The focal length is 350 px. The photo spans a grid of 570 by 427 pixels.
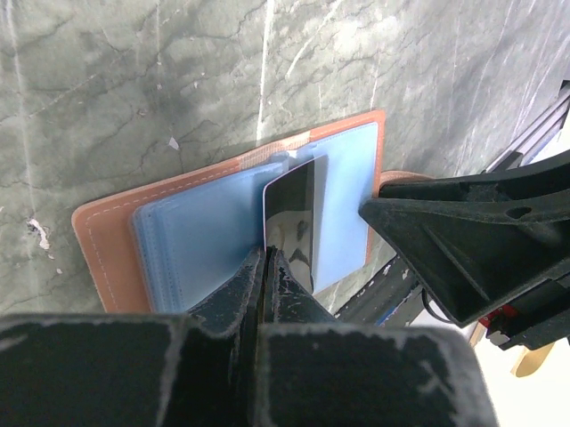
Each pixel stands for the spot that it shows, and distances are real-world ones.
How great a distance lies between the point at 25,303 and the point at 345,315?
0.204 m

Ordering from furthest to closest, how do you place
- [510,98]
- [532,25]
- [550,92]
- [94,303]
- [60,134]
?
[550,92]
[510,98]
[532,25]
[94,303]
[60,134]

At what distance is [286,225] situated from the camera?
0.165 m

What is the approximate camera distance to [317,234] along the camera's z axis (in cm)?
19.1

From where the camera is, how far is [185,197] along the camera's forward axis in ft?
0.417

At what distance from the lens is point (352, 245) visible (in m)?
0.220

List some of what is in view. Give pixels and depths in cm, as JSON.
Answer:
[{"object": "table", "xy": [134, 88], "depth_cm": 10.4}, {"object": "dark credit card", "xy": [296, 209], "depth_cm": 16.7}, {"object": "card holder", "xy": [200, 236], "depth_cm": 13.7}]

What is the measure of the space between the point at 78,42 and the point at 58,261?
0.064m

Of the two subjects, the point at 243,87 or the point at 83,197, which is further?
the point at 243,87

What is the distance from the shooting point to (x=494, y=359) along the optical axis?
785mm

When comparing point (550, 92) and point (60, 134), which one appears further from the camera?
point (550, 92)

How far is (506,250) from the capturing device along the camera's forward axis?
158 mm

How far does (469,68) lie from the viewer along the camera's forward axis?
249 mm

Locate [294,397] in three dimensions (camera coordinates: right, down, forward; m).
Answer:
(0.001, 0.016, 0.030)

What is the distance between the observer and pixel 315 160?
0.544 feet

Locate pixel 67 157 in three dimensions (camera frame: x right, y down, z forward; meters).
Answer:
(-0.062, -0.017, 0.098)

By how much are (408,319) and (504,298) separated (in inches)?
8.44

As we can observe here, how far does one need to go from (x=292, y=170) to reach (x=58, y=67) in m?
0.092
